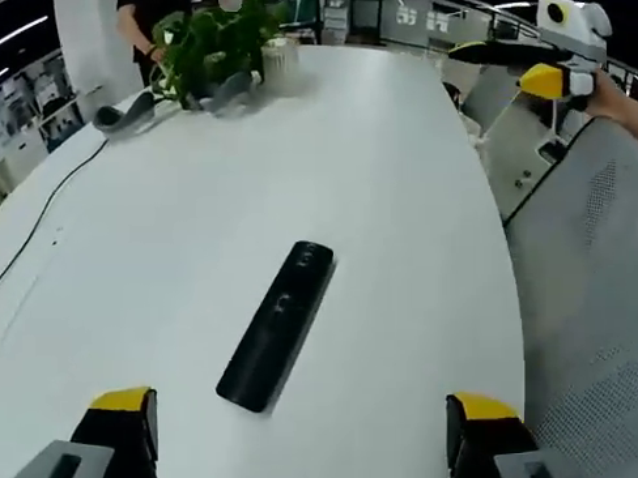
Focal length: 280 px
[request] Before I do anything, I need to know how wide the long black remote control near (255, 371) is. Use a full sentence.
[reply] In reality, the long black remote control near (255, 371) is 0.040 m wide.
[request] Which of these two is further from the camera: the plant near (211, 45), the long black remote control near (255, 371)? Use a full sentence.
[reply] Comparing how far the plant near (211, 45) and the long black remote control near (255, 371) are from the camera, the farther is the plant.
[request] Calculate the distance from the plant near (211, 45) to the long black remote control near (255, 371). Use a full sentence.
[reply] The direct distance between the plant near (211, 45) and the long black remote control near (255, 371) works out to 0.603 m.
